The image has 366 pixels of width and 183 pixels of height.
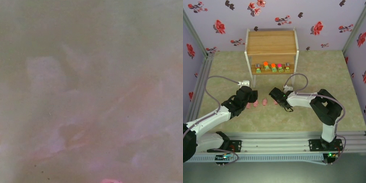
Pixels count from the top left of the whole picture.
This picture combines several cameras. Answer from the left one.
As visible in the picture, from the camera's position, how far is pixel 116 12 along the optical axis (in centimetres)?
11.3

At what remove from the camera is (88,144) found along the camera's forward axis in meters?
0.103

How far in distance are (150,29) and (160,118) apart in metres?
0.035

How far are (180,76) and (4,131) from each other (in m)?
0.069

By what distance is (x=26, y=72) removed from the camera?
0.356 ft

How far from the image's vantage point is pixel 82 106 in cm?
10.6

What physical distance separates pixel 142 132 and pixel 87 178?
26 mm

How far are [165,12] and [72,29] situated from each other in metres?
0.037

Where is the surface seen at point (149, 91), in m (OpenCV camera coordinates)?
(0.022, 0.000, 0.106)

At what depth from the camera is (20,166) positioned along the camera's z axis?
102 millimetres

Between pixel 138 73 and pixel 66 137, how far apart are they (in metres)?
0.037

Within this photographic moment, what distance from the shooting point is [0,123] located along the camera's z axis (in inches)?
4.13

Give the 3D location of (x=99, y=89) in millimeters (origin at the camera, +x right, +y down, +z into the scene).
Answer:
(3, -1, 107)

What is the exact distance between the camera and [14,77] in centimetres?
10.8

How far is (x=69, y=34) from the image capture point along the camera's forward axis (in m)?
0.111

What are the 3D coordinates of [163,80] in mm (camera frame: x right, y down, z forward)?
(27, -4, 107)

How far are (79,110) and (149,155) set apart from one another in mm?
30

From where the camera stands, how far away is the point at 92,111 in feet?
0.345
